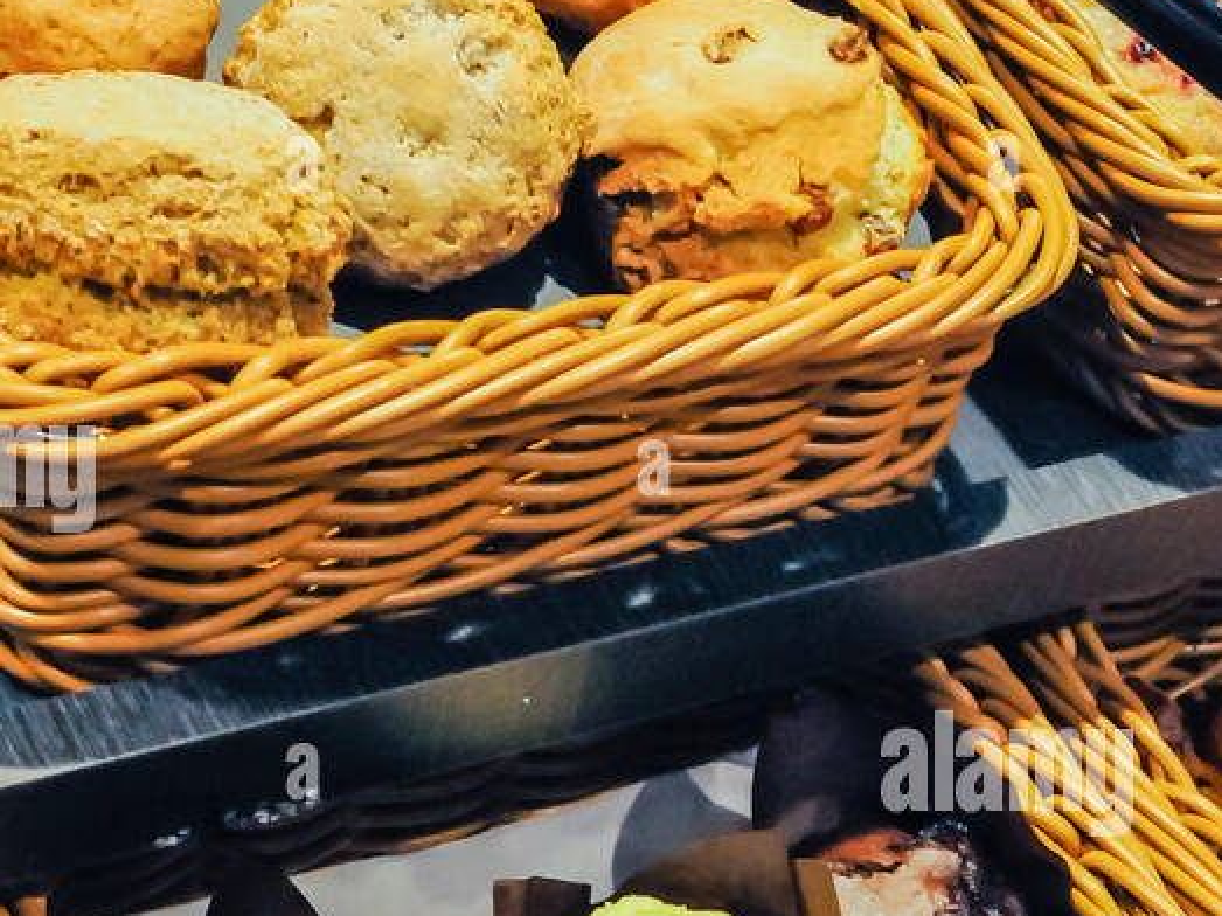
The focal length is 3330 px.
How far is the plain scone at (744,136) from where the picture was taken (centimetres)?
86.8 cm
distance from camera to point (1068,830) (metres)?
0.961 m
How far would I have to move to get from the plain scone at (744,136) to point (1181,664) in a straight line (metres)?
0.291 m
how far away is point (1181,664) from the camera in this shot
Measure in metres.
1.100 m
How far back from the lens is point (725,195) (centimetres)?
86.8 cm
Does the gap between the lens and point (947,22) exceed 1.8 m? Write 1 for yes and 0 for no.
0
